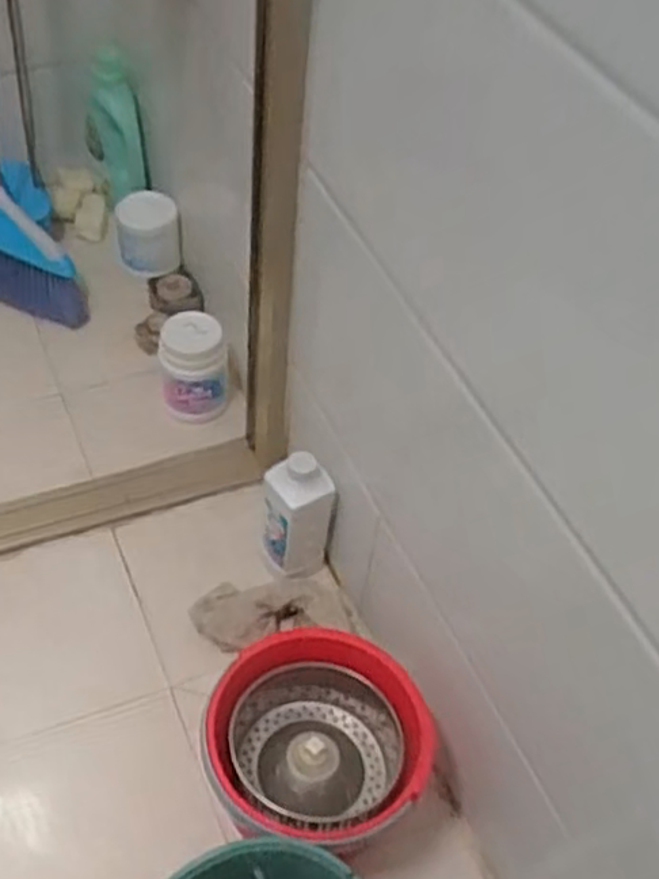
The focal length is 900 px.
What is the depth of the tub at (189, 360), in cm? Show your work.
Edge pixels: (187, 311), (199, 422)
Real size ≈ 18.3 cm
Size in pixels = sqrt((199 - 187)^2 + (422 - 311)^2) = 112 px
Depth = focal length * real size / size in pixels = 900 * 18.3 / 112 = 147.1 cm
